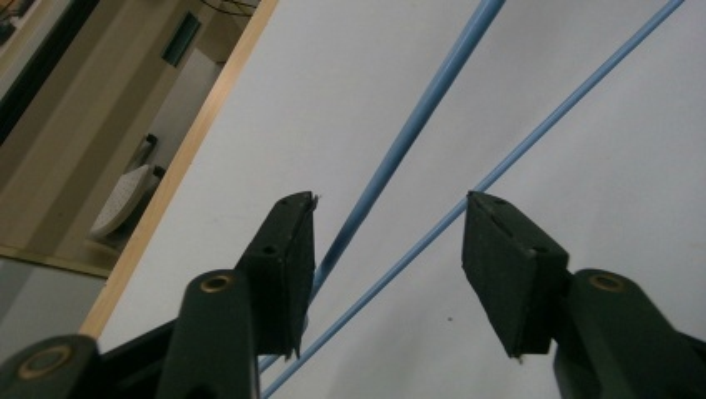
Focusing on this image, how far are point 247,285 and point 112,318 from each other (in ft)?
1.284

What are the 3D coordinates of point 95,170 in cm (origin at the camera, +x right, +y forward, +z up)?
(-85.6, 119.0, 9.7)

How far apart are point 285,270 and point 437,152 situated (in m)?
0.183

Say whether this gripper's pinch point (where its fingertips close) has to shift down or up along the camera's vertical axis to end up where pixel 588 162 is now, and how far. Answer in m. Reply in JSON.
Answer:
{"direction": "up", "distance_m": 0.027}

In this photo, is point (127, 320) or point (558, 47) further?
point (127, 320)

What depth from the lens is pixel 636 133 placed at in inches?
6.99

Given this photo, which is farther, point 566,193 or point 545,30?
point 545,30

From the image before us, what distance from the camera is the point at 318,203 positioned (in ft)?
0.907

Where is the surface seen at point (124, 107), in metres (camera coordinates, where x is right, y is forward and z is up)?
(-0.790, 1.234, 0.319)

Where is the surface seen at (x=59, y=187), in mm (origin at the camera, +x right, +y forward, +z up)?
(-919, 1119, 40)

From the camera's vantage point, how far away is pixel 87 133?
1162mm

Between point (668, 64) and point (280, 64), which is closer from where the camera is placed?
point (668, 64)

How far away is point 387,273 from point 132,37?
4.611 ft

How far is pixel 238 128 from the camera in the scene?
385 millimetres

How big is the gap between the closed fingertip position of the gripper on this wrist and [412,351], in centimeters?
11.2

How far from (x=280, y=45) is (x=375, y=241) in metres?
0.283

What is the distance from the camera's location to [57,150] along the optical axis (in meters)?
1.106

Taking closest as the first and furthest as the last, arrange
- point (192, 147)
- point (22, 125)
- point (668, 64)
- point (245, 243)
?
1. point (668, 64)
2. point (245, 243)
3. point (192, 147)
4. point (22, 125)

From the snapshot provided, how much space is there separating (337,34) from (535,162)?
24.2cm

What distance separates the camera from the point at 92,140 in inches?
46.25

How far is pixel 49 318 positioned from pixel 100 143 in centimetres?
56.9

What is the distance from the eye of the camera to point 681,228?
0.503ft

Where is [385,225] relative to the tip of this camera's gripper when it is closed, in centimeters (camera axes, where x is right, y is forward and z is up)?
(1.1, 12.2, -0.9)

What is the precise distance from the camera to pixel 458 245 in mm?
204

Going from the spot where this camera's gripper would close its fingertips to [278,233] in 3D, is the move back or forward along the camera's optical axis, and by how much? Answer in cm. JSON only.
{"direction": "back", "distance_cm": 3.1}

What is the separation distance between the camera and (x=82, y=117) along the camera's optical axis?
114.7 cm

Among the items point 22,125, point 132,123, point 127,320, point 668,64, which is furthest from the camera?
point 132,123
